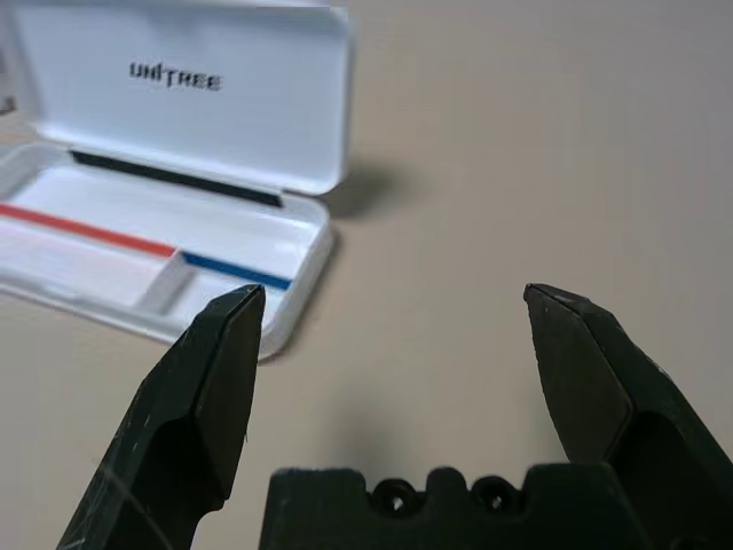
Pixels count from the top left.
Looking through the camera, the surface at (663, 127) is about 28.1 cm away.
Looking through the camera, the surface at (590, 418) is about 8.8 cm away.
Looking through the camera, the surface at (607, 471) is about 6.0 cm away.
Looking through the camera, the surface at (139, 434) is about 7.1 cm away.
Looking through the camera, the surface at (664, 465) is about 7.2 cm away.
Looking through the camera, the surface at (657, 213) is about 23.3 cm away.
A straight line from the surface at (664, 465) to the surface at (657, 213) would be 20.2 cm long.
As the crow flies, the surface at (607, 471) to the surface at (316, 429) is 12.3 cm.
